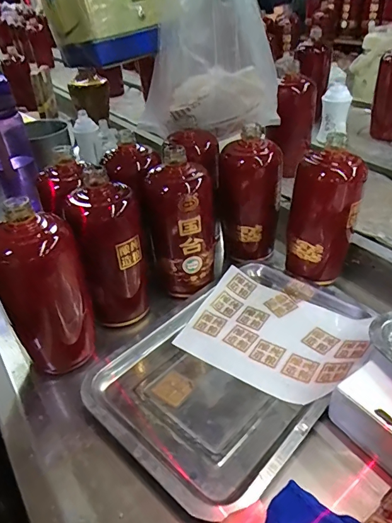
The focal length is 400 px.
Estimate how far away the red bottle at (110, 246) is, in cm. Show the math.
Endpoints: (86, 166), (137, 321)
Real size: about 19.0 cm
Size in the image = sqrt((137 - 86)^2 + (321 - 166)^2) = 163 px
Depth = focal length * real size / size in the image = 400 * 19.0 / 163 = 46.6 cm
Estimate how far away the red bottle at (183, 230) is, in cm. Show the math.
Endpoints: (173, 144), (187, 297)
Real size: about 19.3 cm
Size in the image = sqrt((187 - 173)^2 + (297 - 144)^2) = 154 px
Depth = focal length * real size / size in the image = 400 * 19.3 / 154 = 50.1 cm
